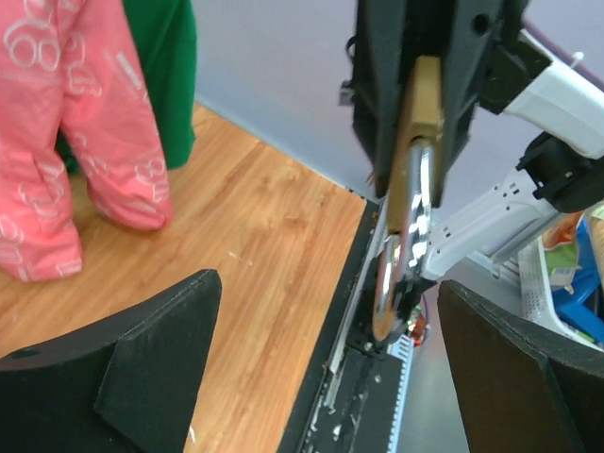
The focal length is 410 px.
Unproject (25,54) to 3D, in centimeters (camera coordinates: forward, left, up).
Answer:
(33.3, 21.6, 13.5)

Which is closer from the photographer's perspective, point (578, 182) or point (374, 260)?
point (578, 182)

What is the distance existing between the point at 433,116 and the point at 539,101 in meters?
0.265

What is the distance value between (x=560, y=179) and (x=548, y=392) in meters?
0.465

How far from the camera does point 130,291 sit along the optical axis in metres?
0.566

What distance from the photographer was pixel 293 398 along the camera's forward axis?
55.7cm

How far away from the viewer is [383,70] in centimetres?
17.7

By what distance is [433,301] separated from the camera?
30.40 inches

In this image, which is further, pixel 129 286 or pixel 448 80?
pixel 129 286

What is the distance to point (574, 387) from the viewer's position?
0.062 meters

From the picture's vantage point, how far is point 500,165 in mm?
784

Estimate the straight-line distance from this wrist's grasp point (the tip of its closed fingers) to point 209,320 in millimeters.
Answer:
43

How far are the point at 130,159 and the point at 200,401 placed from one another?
0.999 feet

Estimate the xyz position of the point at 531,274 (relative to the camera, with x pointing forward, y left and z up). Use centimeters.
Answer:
(84.7, -49.8, -10.3)

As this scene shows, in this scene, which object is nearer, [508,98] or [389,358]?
[508,98]

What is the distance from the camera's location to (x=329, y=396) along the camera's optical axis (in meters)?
0.577

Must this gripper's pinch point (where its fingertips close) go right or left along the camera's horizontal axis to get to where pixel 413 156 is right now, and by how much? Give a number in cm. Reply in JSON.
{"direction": "right", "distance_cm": 2.8}

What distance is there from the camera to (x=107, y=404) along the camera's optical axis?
7.8 cm

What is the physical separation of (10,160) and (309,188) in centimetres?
51.6

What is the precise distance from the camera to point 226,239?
67.9cm

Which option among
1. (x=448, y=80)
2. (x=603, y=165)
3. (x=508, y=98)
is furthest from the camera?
(x=603, y=165)

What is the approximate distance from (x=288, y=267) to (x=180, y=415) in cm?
57.7

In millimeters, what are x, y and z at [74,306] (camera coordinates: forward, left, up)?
(528, 286, -100)

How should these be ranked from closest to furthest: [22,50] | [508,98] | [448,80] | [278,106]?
[448,80], [508,98], [22,50], [278,106]

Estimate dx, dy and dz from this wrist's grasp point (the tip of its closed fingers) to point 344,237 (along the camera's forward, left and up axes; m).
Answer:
(0.635, -0.075, -0.001)

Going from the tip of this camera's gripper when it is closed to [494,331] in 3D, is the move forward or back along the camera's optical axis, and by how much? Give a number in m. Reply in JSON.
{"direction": "back", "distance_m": 0.055}

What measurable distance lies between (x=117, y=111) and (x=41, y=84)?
2.86 inches
